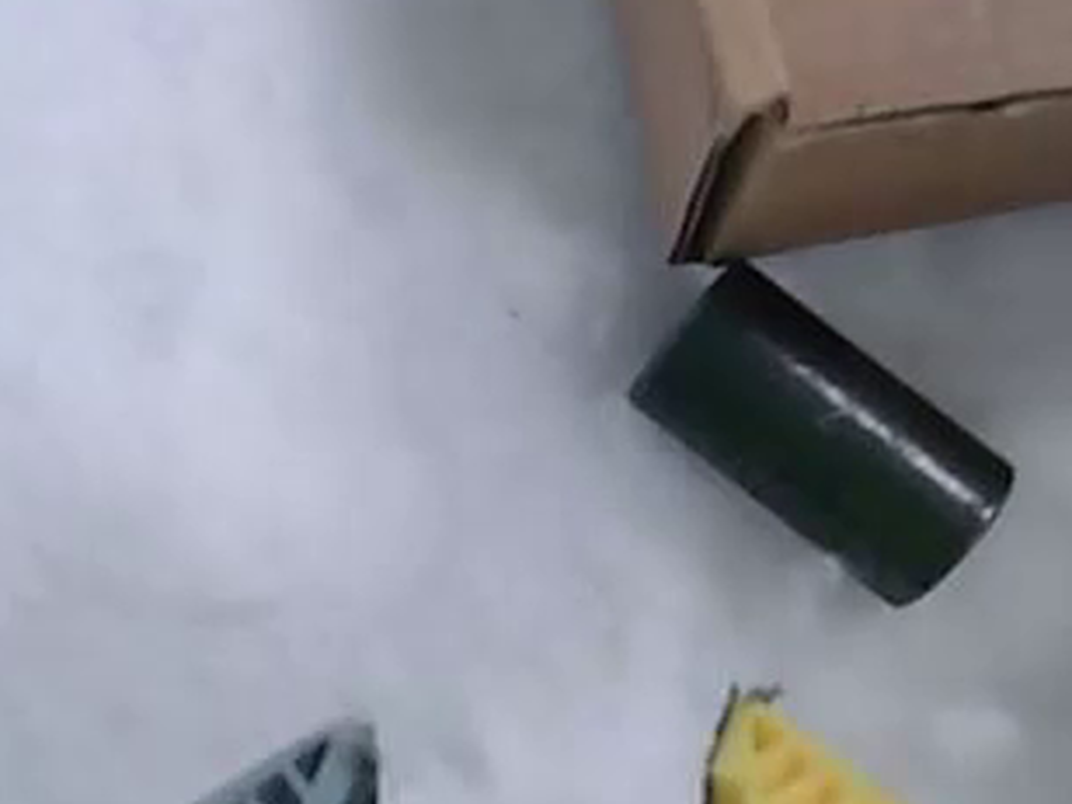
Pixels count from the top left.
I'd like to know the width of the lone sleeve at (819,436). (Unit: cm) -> The lone sleeve at (819,436): about 1.8 cm.
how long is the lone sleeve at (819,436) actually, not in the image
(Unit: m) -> I'd guess 0.036 m.
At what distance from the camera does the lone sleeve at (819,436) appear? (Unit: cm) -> The camera is 15.6 cm from the lone sleeve at (819,436).
